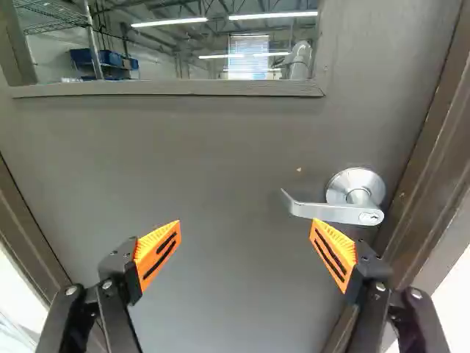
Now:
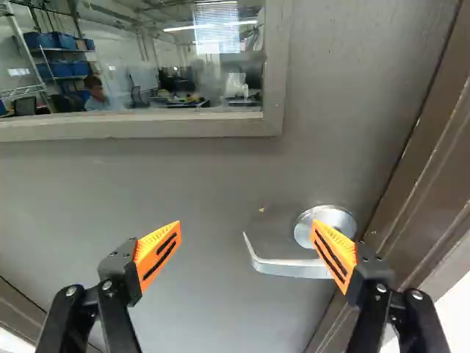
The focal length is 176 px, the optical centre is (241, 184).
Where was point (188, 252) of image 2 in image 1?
[215, 223]
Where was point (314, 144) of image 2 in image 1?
[337, 119]
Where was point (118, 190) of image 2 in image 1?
[167, 157]
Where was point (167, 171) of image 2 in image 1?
[211, 141]
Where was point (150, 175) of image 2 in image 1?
[197, 144]
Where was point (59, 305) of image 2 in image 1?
on the gripper
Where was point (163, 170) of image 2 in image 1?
[208, 139]
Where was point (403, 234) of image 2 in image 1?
[418, 202]
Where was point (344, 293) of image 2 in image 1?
on the gripper
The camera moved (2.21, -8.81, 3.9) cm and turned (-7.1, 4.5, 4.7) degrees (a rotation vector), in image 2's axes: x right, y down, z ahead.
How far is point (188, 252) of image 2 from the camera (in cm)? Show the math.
Match in image 1: (215, 223)
Lens distortion: small
Corrected for the turn = (215, 223) rotated by (7.1, -4.5, -4.7) degrees = (204, 204)
Disparity in y = 204 - 252 = -48 px
Pixels from centre = 204 - 184 = 20 px
Depth = (focal length * move down - pixels from centre * move ahead) / disparity = (176 * (-8.81) - 20 * 3.9) / (-48) = (-1550.56 - 78) / (-48) = -1628.56 / (-48) = 33.9 cm
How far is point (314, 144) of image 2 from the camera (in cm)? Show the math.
Match in image 1: (337, 119)
Lens distortion: small
Corrected for the turn = (337, 119) rotated by (7.1, -4.5, -4.7) degrees = (318, 89)
Disparity in y = 89 - 144 = -55 px
Pixels from centre = 89 - 184 = -95 px
Depth = (focal length * move down - pixels from centre * move ahead) / disparity = (176 * (-8.81) - (-95) * 3.9) / (-55) = (-1550.56 - (-370.5)) / (-55) = -1180.06 / (-55) = 21.5 cm
